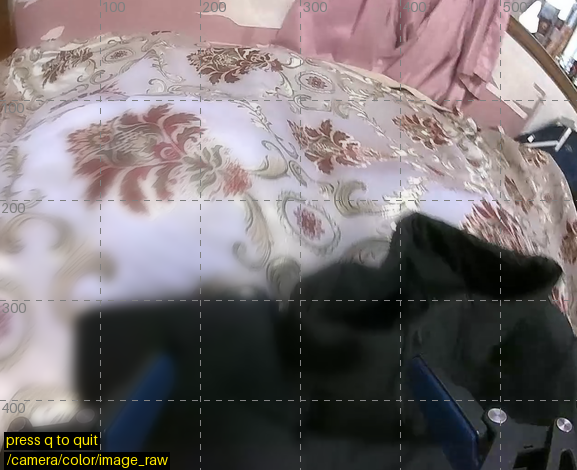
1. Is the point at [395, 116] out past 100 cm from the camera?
no
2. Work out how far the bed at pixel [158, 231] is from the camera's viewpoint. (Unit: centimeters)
19.5 cm
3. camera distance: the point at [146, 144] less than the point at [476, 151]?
yes
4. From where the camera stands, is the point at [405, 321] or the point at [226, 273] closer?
the point at [405, 321]
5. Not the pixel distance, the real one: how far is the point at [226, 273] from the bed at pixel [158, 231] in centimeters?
6.0 cm
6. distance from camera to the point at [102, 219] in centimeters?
17.6 cm
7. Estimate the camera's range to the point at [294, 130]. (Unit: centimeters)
41.1 cm
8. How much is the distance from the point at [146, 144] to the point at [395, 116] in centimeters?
53.9 cm
